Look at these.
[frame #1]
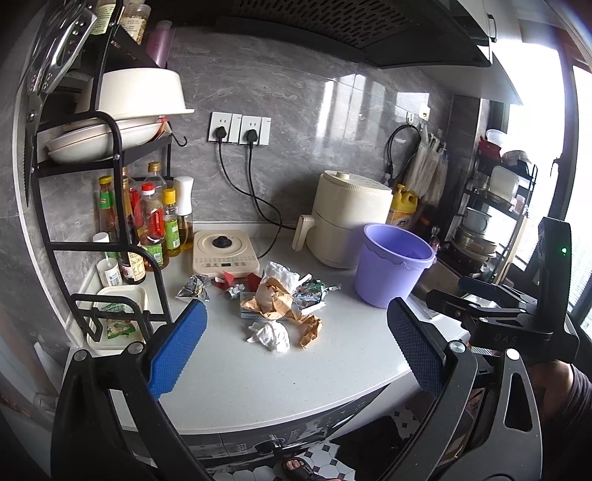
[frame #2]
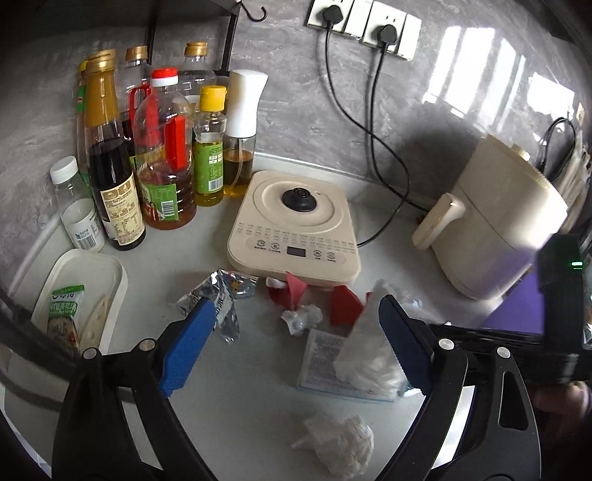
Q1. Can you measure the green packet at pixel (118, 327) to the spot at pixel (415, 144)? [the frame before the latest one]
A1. 44.7 inches

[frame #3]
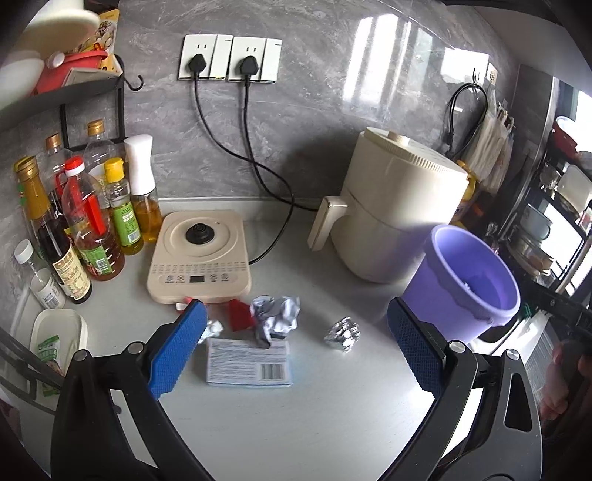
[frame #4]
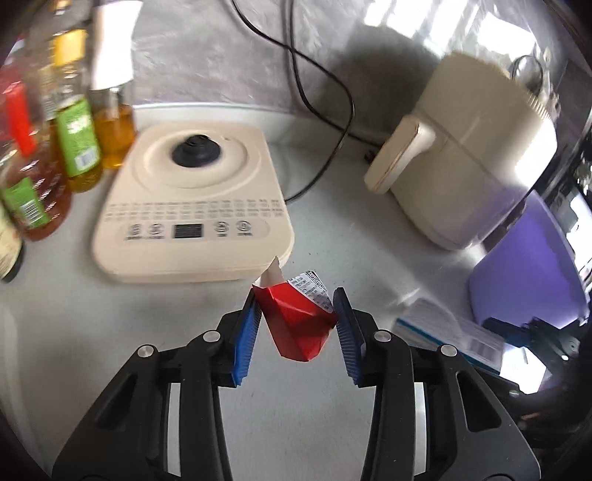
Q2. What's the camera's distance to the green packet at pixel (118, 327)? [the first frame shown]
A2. 11.7 inches

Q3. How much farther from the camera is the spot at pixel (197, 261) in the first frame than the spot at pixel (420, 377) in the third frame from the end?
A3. 18.6 inches

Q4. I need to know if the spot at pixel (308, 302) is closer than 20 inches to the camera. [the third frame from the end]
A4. yes

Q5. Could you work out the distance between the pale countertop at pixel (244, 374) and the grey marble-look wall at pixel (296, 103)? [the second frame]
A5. 15.4 inches

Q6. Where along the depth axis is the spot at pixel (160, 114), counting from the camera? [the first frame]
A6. 8.9 inches

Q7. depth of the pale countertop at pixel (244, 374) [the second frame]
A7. 7.4 inches

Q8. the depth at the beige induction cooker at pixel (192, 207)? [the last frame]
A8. 6.9 inches

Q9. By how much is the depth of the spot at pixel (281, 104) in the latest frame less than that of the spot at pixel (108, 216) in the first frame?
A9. 3.2 inches

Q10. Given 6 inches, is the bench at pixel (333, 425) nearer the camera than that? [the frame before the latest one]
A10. no

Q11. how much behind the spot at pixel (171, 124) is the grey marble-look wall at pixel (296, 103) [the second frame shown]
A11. 5.3 inches

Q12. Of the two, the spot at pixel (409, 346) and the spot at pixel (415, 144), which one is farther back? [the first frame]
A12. the spot at pixel (415, 144)

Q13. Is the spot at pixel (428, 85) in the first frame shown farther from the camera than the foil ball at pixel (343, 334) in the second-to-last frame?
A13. yes

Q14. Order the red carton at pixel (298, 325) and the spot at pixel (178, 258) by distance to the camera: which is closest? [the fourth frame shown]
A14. the red carton at pixel (298, 325)

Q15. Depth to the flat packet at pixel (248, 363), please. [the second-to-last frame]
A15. 9.7 inches

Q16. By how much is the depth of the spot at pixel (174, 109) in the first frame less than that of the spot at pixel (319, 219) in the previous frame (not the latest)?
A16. 6.4 inches

